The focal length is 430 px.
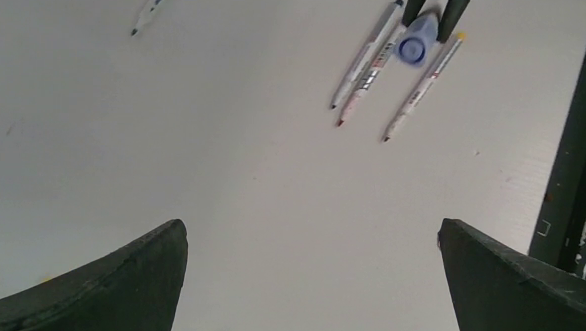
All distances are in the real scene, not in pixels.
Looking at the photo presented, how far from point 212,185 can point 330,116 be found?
0.13 meters

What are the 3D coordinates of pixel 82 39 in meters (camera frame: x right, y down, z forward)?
(-0.224, -0.134, 0.473)

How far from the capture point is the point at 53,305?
8.0 centimetres

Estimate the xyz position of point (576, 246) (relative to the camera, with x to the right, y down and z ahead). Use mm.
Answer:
(255, 73, 366)

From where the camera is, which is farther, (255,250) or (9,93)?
(9,93)

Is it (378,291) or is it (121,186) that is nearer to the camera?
(378,291)

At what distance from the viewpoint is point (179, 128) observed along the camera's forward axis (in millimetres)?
437

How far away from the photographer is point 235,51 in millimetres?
448

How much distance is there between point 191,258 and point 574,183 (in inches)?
14.42

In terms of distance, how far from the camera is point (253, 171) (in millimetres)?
418

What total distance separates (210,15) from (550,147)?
1.196ft

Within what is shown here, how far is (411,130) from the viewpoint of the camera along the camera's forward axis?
1.336 ft

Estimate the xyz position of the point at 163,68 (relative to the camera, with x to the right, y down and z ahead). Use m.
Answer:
(-0.133, -0.100, 0.454)

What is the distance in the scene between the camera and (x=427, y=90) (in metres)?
0.41

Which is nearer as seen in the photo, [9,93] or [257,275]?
[257,275]

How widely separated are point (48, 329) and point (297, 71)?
0.38 metres

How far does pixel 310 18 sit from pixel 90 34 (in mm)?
237

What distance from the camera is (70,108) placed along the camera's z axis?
18.02 inches

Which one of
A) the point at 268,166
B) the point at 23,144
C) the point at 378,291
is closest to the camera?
the point at 378,291

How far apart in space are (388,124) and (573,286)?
0.34 m

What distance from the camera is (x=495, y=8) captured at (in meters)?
0.42

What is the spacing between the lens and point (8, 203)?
0.44 metres

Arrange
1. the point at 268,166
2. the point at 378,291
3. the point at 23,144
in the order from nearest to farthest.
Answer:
the point at 378,291
the point at 268,166
the point at 23,144
